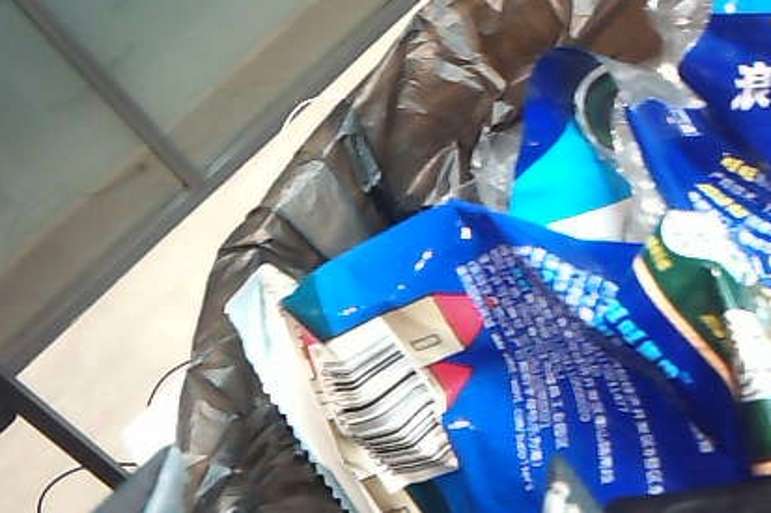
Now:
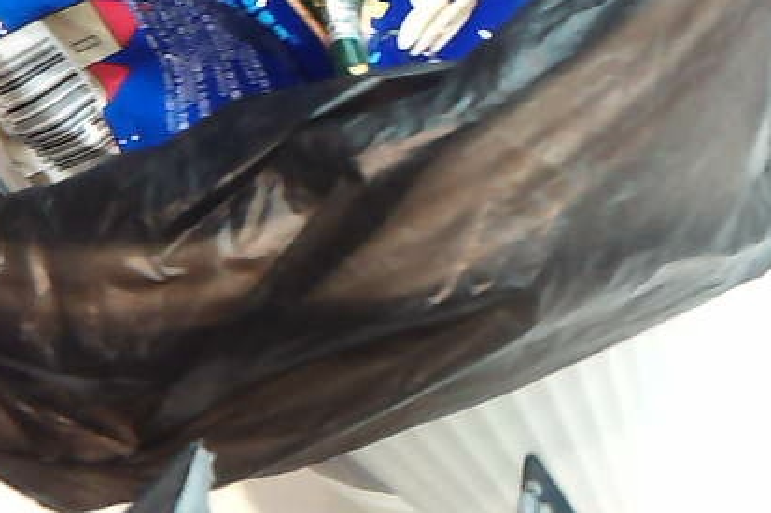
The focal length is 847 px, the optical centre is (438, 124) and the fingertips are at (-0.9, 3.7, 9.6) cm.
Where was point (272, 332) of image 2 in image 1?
out of view
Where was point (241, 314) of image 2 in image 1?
out of view
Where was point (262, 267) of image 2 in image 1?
out of view
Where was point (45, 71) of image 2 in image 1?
[384, 370]
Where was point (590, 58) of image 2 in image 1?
out of view
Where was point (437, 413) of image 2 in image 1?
out of view
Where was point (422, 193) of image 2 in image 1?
out of view
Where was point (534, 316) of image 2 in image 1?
out of view
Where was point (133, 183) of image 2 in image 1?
out of view
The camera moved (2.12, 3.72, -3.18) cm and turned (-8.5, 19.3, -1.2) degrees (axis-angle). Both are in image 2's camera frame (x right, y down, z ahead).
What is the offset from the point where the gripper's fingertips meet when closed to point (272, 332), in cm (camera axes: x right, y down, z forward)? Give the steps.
Match in image 1: out of view, so can't triangulate
Depth ≈ 13.6 cm
Right of the camera = (x − centre x) × depth ÷ focal length = (272 − 438) × 13.6 ÷ 847 = -2.7 cm
Down from the camera = (y − centre y) × depth ÷ focal length = (332 − 124) × 13.6 ÷ 847 = 3.3 cm
Offset = (right, down, depth) − fingertips = (-2.7, 3.3, 13.6) − (-0.9, 3.7, 9.6) = (-1.8, -0.4, 4.0) cm
Would the fingertips close on that exact spot? no
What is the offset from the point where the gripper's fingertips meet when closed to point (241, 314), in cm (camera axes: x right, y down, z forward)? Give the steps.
Match in image 1: out of view, so can't triangulate
Depth ≈ 13.5 cm
Right of the camera = (x − centre x) × depth ÷ focal length = (241 − 438) × 13.5 ÷ 847 = -3.1 cm
Down from the camera = (y − centre y) × depth ÷ focal length = (314 − 124) × 13.5 ÷ 847 = 3.0 cm
Offset = (right, down, depth) − fingertips = (-3.1, 3.0, 13.5) − (-0.9, 3.7, 9.6) = (-2.2, -0.7, 3.9) cm
Would the fingertips close on that exact spot? no
